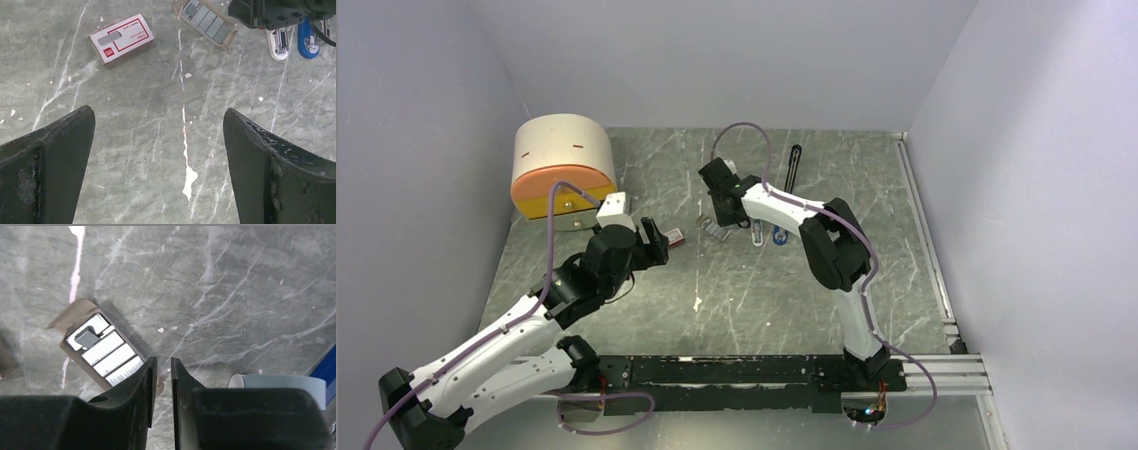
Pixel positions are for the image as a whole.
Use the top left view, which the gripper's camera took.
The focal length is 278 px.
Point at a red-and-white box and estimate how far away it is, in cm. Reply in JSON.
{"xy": [122, 38], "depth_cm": 32.6}
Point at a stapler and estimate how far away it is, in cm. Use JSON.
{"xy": [307, 43], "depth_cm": 42.5}
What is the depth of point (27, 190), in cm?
8.0
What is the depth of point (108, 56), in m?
0.32
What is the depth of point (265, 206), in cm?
8.5
